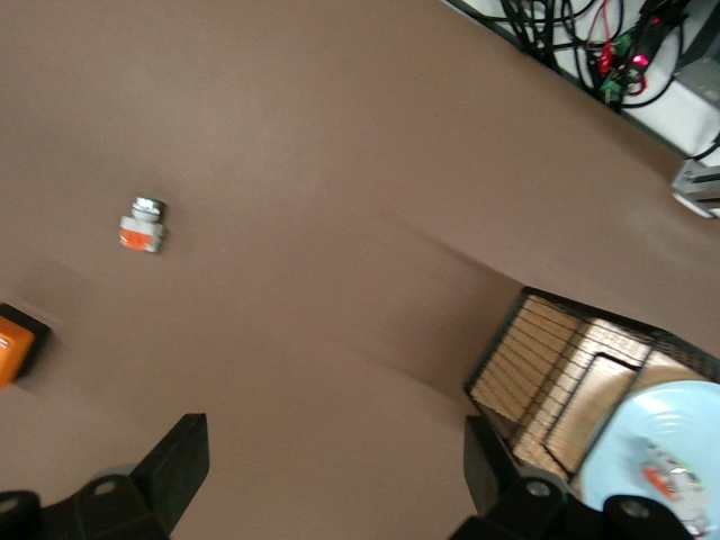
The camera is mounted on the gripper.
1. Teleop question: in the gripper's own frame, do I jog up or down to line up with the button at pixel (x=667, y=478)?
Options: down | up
down
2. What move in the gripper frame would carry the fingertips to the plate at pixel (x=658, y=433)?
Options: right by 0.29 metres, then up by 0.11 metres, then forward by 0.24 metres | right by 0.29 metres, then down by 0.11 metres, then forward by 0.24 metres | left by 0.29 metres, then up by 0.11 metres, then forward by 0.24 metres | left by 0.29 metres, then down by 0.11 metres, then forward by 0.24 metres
right by 0.29 metres, then down by 0.11 metres, then forward by 0.24 metres
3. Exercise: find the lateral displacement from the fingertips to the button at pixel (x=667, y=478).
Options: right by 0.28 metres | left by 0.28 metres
right by 0.28 metres
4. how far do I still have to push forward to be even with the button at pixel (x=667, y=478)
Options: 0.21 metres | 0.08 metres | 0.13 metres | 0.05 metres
0.21 metres
